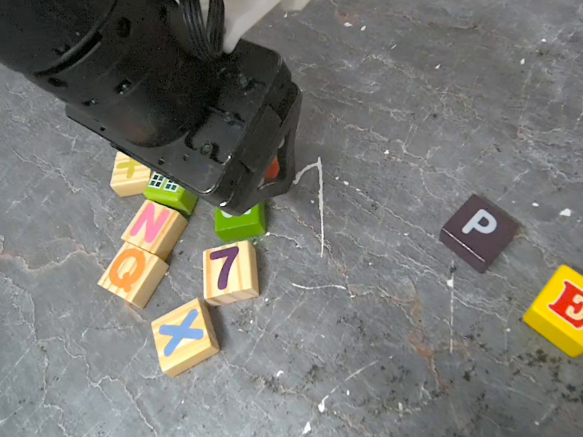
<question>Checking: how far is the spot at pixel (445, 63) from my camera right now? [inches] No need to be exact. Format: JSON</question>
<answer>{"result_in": 12}</answer>
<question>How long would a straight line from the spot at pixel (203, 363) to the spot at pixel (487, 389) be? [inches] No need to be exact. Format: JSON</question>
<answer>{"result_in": 6}</answer>
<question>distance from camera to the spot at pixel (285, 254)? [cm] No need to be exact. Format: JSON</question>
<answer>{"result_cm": 26}</answer>
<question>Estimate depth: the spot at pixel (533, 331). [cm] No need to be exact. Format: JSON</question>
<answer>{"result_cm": 21}</answer>
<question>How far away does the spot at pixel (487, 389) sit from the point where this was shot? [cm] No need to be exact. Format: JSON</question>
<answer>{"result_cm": 20}</answer>
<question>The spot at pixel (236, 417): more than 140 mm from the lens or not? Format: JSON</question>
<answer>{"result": true}</answer>
